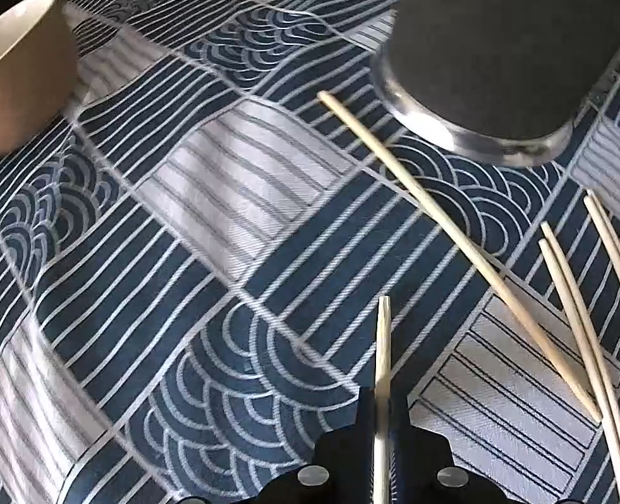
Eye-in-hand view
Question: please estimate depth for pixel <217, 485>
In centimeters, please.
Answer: 12 cm

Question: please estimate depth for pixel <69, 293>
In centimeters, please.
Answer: 15 cm

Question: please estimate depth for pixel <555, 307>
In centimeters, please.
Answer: 14 cm

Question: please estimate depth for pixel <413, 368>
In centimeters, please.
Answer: 13 cm

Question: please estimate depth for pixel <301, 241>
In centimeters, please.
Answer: 15 cm

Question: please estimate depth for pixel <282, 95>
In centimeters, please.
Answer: 19 cm

